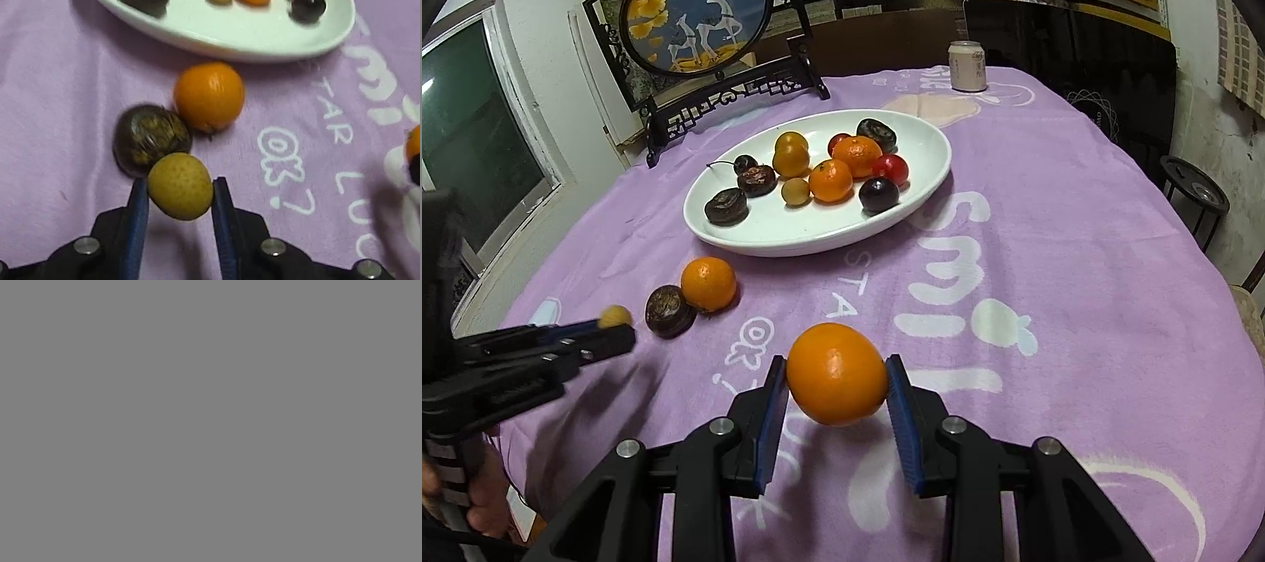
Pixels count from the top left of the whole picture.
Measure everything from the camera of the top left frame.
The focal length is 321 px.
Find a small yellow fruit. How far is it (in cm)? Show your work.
Position in the image: (179, 192)
Endpoints: (163, 157), (199, 217)
Size in the image = sqrt((199 - 163)^2 + (217 - 157)^2) = 70 px
Actual size: about 2.5 cm
Depth = focal length * actual size / size in the image = 321 * 2.5 / 70 = 11.5 cm
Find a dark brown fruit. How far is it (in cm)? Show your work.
Position in the image: (149, 138)
Endpoints: (113, 155), (179, 118)
Size in the image = sqrt((179 - 113)^2 + (155 - 118)^2) = 76 px
Actual size: about 3.9 cm
Depth = focal length * actual size / size in the image = 321 * 3.9 / 76 = 16.5 cm
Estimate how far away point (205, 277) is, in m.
0.14
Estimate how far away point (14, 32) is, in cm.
20.9
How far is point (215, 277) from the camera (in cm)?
14.0
